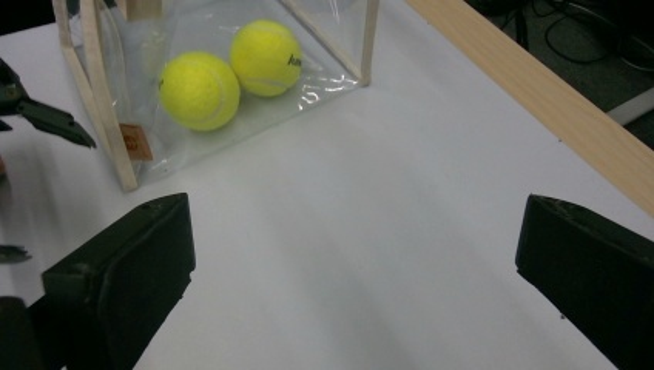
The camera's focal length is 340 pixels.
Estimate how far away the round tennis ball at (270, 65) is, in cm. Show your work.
True size ≈ 6.4 cm
Edges: (250, 24), (283, 91)
Apparent size = √((283 - 250)² + (91 - 24)²) = 75 px
Distance = focal length × true size / apparent size = 340 × 6.4 / 75 = 29.0 cm
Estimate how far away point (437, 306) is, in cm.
24.6
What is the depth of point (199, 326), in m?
0.234
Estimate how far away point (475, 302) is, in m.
0.248
